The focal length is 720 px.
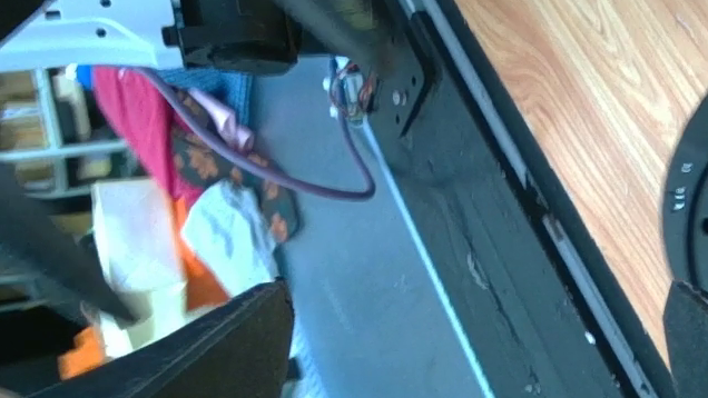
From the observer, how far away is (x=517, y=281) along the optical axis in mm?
433

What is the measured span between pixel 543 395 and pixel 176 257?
88.8cm

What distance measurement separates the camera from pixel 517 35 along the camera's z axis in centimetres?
40.2

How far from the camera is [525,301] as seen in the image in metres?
0.427

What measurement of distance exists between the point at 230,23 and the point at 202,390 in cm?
39.5

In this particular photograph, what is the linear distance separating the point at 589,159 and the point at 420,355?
0.268 m

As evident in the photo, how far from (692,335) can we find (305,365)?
0.775 m

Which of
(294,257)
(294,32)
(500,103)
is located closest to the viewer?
(500,103)

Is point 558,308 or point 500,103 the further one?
point 500,103

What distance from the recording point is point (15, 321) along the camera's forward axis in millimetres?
4579

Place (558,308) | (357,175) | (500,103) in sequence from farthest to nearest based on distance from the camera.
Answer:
(357,175) → (500,103) → (558,308)

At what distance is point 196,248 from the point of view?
985mm

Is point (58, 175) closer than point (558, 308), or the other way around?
point (558, 308)

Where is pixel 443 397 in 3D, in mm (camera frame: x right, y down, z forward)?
(70, 153, 546)

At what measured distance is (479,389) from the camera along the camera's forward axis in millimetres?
491

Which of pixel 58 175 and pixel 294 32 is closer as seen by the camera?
pixel 294 32

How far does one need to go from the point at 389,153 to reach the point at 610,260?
0.244 metres

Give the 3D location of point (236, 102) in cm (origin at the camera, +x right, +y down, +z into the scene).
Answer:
(-13.4, -11.4, 89.1)

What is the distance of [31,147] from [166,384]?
4.381 meters

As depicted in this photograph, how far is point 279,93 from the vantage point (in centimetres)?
79.3

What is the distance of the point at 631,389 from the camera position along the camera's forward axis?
35.8 centimetres

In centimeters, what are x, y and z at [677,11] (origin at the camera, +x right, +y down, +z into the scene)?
(14.0, -8.2, 29.3)

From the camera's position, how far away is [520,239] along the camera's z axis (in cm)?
42.3
